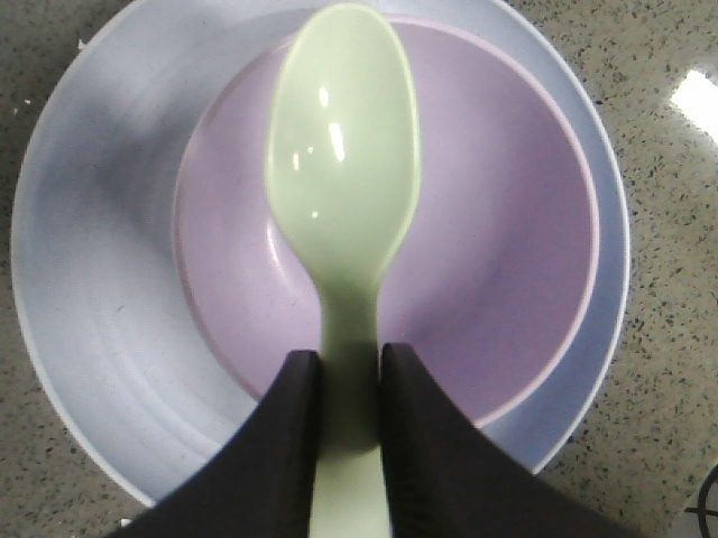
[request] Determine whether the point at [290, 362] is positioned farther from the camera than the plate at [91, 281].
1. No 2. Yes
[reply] 1
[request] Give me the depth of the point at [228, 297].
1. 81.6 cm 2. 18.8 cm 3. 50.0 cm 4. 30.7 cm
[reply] 2
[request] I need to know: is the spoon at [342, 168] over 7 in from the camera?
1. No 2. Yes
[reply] 1
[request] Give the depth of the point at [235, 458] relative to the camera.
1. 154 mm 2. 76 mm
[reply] 2
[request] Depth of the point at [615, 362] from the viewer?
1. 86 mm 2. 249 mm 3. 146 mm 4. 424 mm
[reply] 2
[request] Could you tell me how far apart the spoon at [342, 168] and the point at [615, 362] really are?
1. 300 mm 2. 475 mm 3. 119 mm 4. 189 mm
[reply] 4
